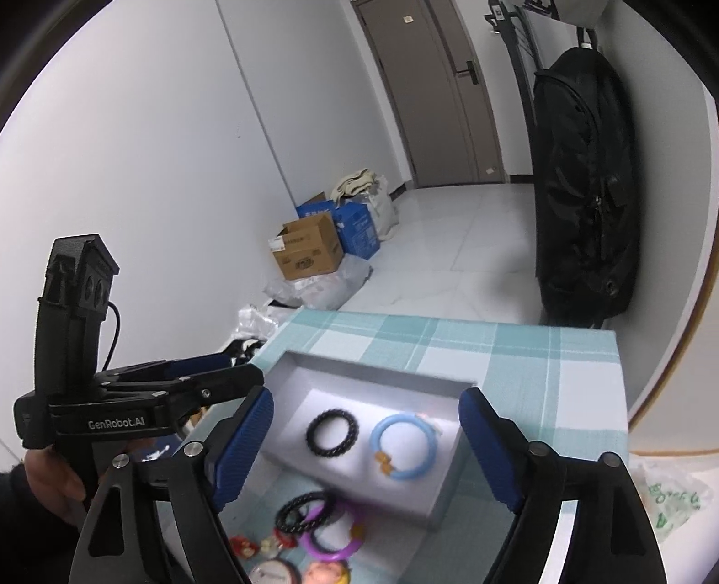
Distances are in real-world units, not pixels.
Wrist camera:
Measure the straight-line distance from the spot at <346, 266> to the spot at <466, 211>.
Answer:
about 0.96 m
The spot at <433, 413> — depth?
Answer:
about 0.21 m
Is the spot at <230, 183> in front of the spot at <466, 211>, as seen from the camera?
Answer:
yep
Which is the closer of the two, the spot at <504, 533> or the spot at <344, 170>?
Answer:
the spot at <504, 533>
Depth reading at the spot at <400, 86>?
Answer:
about 1.92 m
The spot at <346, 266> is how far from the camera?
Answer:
about 1.25 m
